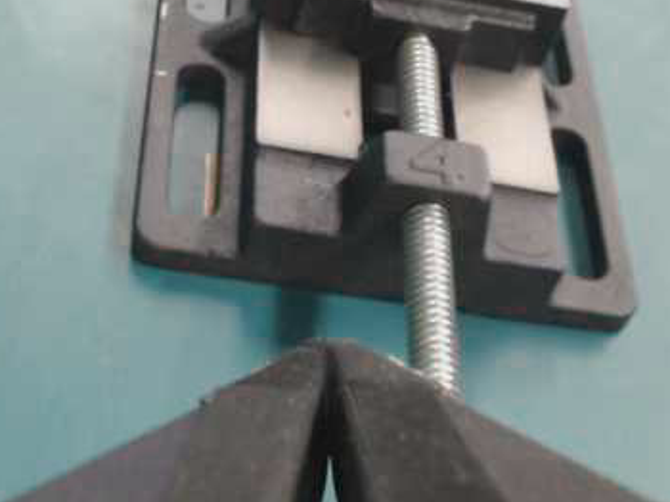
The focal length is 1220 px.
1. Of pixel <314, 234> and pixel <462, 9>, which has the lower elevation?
Pixel <314, 234> is lower.
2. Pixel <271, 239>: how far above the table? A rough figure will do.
It's 0.02 m up.
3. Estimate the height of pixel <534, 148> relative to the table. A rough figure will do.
Its height is 0.03 m.
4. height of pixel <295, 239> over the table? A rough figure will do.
Its height is 0.02 m.
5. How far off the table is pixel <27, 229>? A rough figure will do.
Its height is 0.00 m.
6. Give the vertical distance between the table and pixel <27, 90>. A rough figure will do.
Its height is 0.00 m.
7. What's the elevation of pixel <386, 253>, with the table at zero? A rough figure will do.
It's 0.02 m up.
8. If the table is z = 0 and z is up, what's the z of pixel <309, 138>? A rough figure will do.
It's 0.03 m up.
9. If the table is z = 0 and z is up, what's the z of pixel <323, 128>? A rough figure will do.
Its height is 0.03 m.
